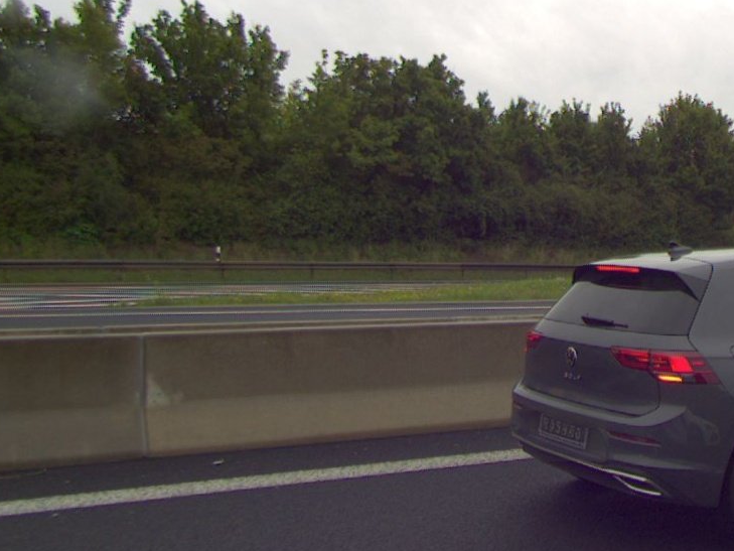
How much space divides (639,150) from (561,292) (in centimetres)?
6095

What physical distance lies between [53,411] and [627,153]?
58750mm

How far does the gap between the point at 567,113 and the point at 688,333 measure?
5951 cm

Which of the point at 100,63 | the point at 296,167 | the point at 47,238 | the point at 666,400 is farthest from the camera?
the point at 296,167

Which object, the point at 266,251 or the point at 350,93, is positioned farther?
the point at 350,93

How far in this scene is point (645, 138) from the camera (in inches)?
2511

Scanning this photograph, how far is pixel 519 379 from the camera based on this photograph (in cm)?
434

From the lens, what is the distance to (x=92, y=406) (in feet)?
23.1

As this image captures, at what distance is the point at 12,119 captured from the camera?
140ft

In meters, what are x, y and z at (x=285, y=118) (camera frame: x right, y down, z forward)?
(-3.94, -7.69, 51.62)

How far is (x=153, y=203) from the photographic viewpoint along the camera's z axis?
46221mm

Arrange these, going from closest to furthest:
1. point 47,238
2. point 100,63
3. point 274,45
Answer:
point 47,238 → point 100,63 → point 274,45

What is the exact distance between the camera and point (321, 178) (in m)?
50.4

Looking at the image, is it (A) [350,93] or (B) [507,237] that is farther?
(B) [507,237]

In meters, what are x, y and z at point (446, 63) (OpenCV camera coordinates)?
(4.72, -11.90, 57.89)

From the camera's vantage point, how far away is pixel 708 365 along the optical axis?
14.9ft

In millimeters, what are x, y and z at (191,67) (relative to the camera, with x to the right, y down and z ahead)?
(-7866, -9249, 47756)

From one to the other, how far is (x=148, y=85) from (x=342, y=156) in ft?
31.9

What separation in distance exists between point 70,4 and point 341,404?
4297 cm

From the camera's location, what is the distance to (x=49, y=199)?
42.9 meters

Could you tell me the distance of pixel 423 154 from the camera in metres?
51.2

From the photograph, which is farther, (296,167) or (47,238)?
(296,167)

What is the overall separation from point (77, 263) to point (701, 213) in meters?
40.5
